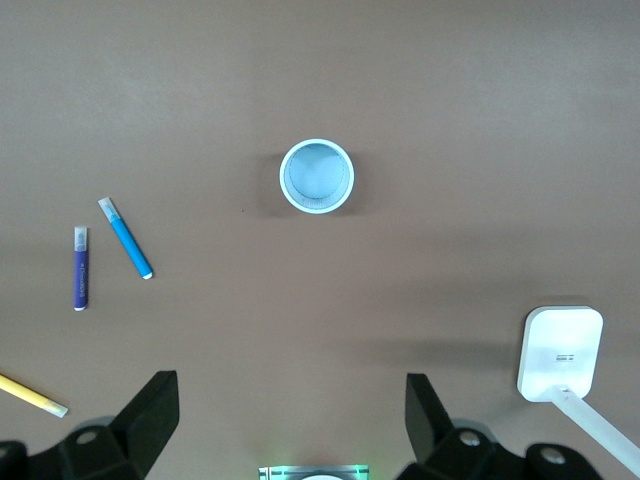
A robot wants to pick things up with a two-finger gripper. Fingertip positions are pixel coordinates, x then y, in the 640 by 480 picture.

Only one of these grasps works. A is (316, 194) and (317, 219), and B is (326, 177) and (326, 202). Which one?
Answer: A

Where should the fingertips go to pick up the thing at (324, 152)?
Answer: [[336, 172], [358, 169]]

